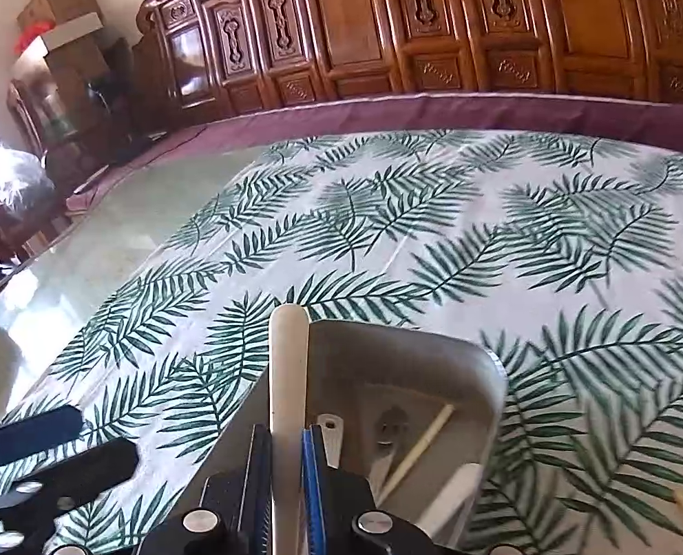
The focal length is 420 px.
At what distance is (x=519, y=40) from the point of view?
3.064ft

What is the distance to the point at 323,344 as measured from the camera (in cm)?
24.2

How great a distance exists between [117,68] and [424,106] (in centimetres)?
150.7

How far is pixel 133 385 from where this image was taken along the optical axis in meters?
0.32

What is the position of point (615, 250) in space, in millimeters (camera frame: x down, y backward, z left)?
(-30, -300, -230)

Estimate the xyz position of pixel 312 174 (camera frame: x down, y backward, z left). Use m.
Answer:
(-0.135, -0.544, 0.036)

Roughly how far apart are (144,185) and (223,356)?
583 millimetres

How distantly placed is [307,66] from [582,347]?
1.30m

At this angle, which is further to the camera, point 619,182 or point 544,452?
point 619,182

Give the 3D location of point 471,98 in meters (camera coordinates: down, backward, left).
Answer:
(-0.463, -0.991, -0.341)

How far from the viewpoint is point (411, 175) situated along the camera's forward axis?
18.70 inches

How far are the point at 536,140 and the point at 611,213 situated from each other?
0.17 m

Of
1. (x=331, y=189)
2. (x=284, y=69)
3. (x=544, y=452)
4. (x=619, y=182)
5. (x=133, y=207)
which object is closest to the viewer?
(x=544, y=452)

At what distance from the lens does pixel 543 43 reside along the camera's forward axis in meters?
0.90

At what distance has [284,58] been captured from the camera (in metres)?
1.30

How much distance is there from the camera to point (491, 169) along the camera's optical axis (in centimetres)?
44.4

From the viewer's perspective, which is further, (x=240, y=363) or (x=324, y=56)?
(x=324, y=56)

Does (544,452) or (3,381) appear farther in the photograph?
(3,381)

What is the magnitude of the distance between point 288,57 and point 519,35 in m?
0.74

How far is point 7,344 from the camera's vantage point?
45.0cm

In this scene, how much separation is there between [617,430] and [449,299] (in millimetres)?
152

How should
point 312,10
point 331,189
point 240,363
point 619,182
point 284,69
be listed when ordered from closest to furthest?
point 240,363 → point 619,182 → point 331,189 → point 312,10 → point 284,69

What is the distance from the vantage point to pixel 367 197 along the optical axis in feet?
1.49
